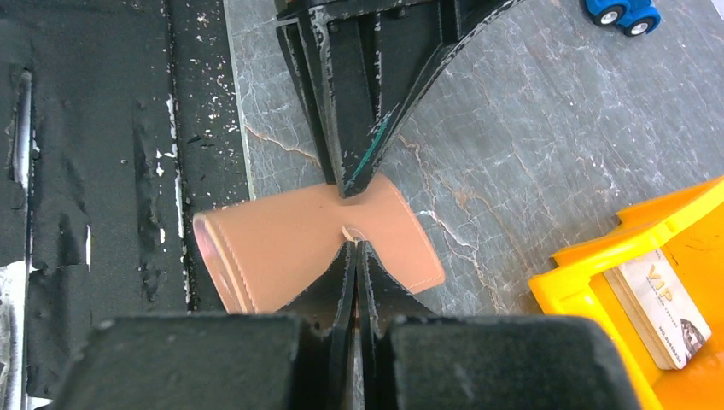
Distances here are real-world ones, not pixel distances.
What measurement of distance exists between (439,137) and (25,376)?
24.8 centimetres

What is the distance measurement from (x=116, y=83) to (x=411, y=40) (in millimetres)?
153

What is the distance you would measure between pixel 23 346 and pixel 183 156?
11.2cm

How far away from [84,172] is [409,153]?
180 millimetres

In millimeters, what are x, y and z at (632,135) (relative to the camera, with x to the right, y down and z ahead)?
(262, -68, 352)

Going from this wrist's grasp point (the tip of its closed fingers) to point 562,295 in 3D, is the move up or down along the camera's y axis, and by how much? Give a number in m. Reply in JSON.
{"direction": "down", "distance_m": 0.032}

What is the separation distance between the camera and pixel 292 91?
0.755ft

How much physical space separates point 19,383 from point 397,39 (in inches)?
7.76

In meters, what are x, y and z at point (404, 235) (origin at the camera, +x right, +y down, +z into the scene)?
(0.021, 0.014, 0.178)

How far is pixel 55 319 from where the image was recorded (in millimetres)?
150

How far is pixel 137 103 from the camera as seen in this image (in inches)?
7.55

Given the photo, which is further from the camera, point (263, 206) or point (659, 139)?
point (659, 139)

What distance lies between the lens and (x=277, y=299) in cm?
14.4

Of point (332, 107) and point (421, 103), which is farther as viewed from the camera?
point (421, 103)

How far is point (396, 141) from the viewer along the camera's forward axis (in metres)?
0.246

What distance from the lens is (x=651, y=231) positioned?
0.617ft

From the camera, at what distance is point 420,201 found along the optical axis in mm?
237

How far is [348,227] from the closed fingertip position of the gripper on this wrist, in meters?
0.021

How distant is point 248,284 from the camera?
14.2cm

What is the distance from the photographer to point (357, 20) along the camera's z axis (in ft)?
0.455

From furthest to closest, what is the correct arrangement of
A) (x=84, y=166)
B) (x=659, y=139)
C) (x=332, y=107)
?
(x=659, y=139) → (x=84, y=166) → (x=332, y=107)

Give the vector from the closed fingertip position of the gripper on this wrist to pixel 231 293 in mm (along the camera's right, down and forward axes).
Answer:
(-52, 19, 4)

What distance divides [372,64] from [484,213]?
14.7 cm

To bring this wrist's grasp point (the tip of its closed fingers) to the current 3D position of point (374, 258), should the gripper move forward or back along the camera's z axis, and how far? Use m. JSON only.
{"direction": "back", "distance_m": 0.029}

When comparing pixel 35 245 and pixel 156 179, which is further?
pixel 156 179

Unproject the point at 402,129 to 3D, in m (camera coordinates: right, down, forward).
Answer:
(0.029, -0.053, 0.252)

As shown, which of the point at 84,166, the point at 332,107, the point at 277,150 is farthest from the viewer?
the point at 277,150
